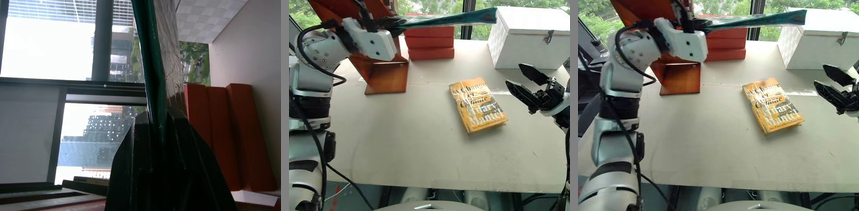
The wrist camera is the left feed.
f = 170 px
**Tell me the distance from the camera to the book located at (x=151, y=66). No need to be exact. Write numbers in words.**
seven centimetres

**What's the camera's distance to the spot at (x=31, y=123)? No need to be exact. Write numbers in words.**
eighty-one centimetres

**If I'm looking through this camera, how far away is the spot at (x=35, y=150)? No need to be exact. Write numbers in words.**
eighty centimetres

